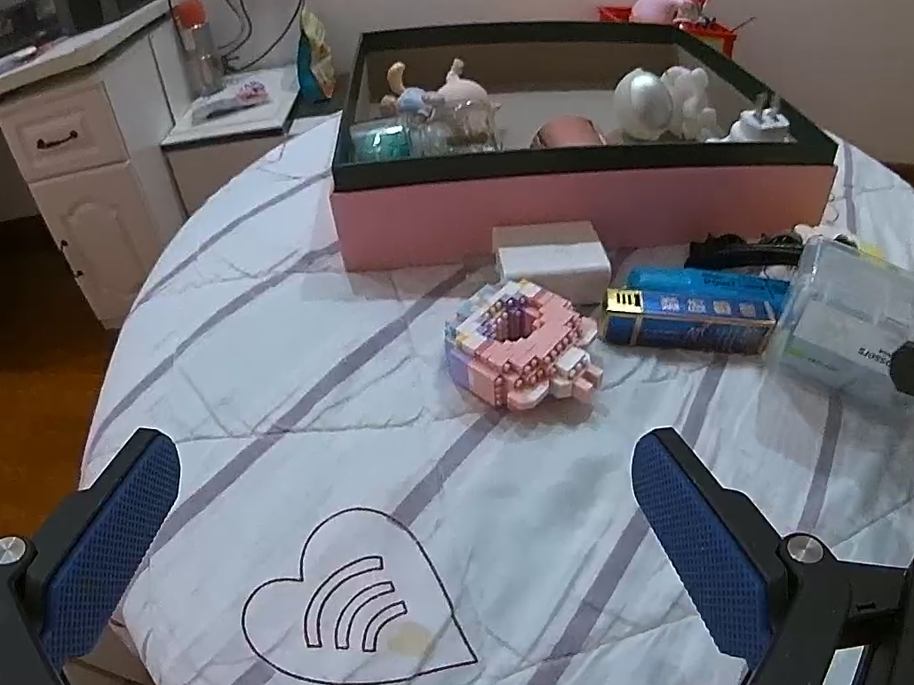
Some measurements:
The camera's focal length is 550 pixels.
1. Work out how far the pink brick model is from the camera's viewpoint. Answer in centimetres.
Approx. 19.1 centimeters.
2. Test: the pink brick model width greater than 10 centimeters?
No.
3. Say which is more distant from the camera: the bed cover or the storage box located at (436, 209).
The storage box.
